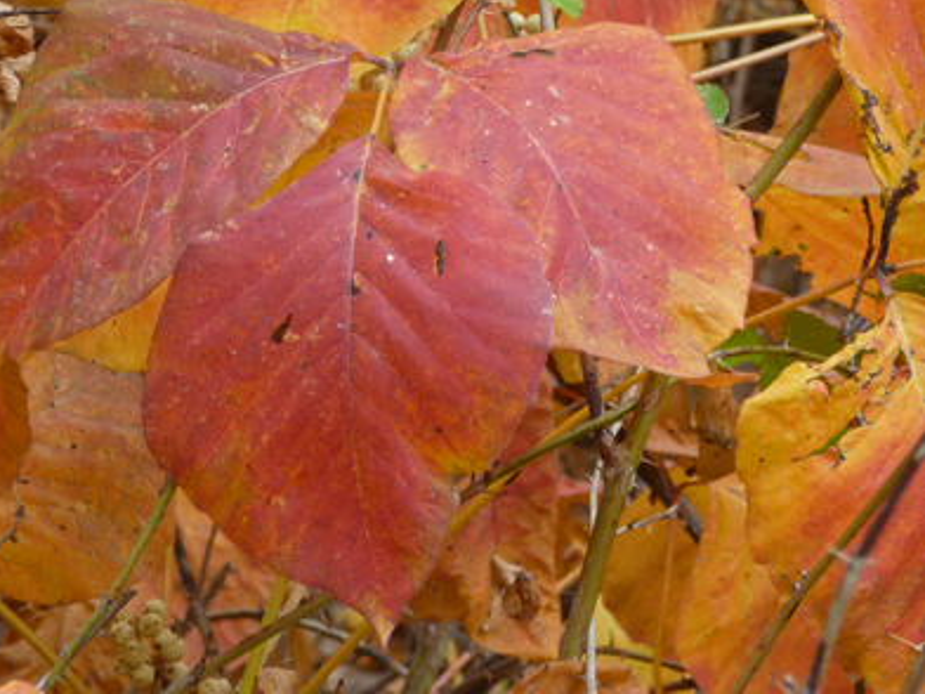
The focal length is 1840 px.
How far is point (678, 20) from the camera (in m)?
0.591
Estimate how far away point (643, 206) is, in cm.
43.7
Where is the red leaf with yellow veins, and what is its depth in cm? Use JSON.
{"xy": [348, 369], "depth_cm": 41.7}
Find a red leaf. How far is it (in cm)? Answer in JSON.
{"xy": [119, 180], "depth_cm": 43.5}
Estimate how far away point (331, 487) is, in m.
0.416
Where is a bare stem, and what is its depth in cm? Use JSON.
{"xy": [609, 518], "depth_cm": 53.0}
